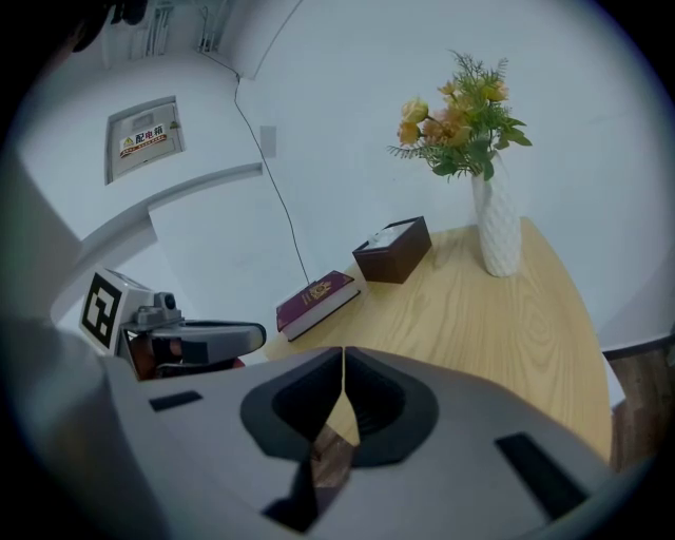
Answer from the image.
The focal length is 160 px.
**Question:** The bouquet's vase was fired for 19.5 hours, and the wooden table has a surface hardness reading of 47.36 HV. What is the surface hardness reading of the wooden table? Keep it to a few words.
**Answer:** 47.36 HV

**Question:** Which one is closer up, the box at x=392, y=250 or the point at x=257, y=166? Answer in JSON.
**Answer:** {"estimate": "box at x=392, y=250"}

**Question:** Estimate how far from the lens the point at x=368, y=205 is. Use cm. Answer in JSON.
**Answer:** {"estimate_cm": 63.4}

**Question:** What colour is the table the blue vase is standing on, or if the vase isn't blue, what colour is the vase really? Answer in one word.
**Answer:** White

**Question:** Work out how far the box at x=392, y=250 is from the point at x=425, y=137. Use cm. Answer in JSON.
**Answer:** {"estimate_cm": 21.8}

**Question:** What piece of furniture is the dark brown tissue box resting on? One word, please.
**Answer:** Table

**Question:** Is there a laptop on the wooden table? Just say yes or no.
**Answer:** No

**Question:** What depth does the camera see the point at x=425, y=137 at, in cm? Answer in JSON.
**Answer:** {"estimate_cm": 15.8}

